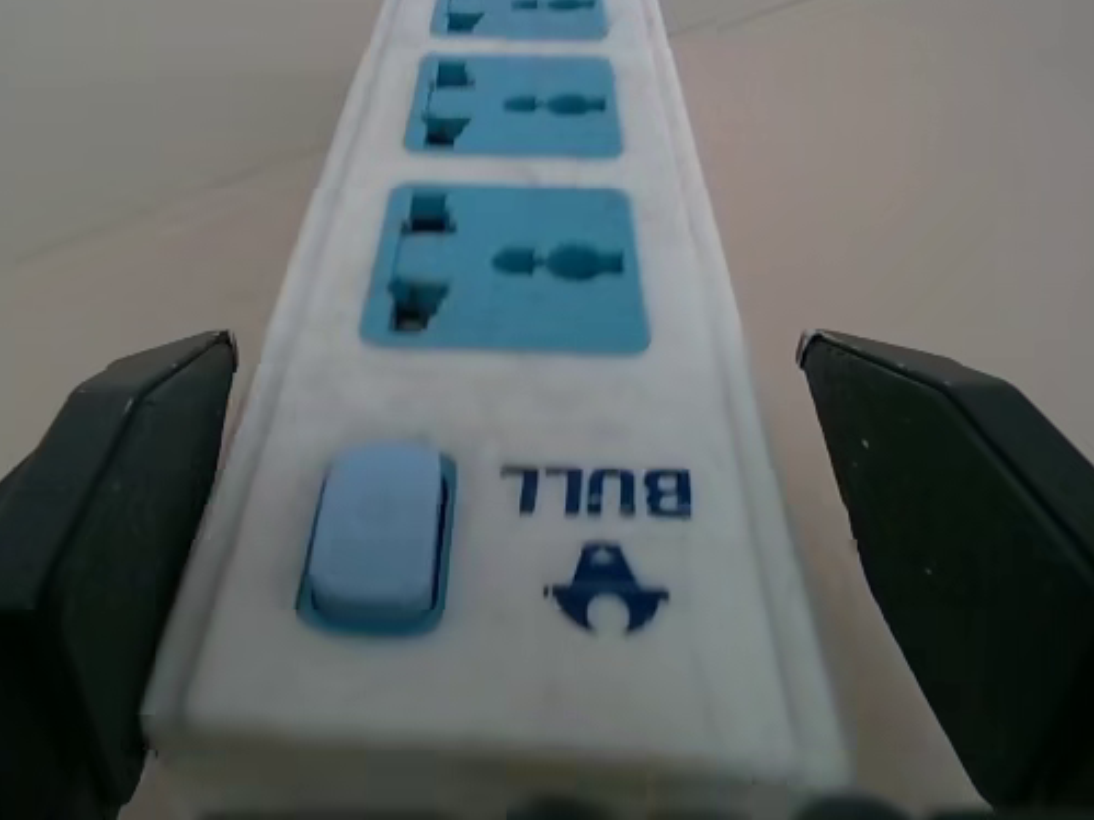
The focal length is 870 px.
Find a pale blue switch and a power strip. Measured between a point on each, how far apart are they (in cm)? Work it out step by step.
Pale blue switch: pixel (375, 573), depth ≈ 7.0 cm
Power strip: pixel (614, 656), depth ≈ 6.6 cm
Difference across the image ≈ 1.9 cm
Depth difference = 7.0 − 6.6 = 0.4 cm
Total distance = √(difference across the image² + depth difference²) = √(1.9² + 0.4²) = 1.9 cm
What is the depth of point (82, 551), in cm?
6.5
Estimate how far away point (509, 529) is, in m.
0.07
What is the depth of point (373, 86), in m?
0.13
